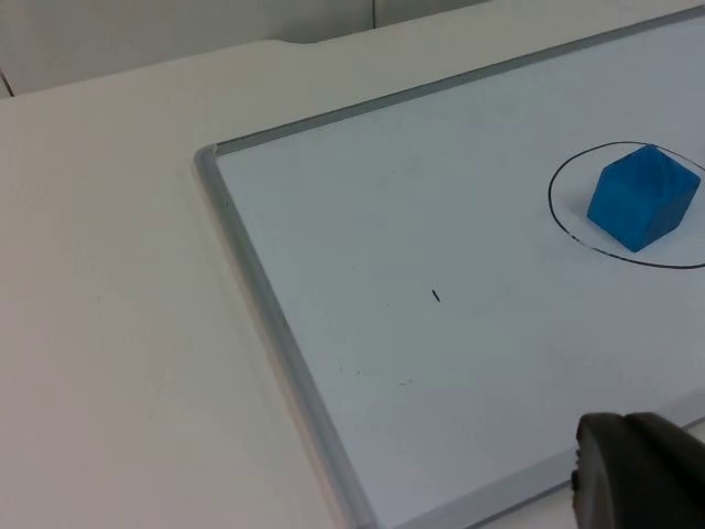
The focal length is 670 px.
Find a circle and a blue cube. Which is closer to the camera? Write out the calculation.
Circle: at (568, 203), depth: about 54.3 cm
Blue cube: at (644, 192), depth: about 47.6 cm
Depths: 47.6 < 54.3
Closer: blue cube
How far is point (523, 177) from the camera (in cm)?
56.5
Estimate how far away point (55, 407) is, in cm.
44.0
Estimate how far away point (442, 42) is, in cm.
71.7
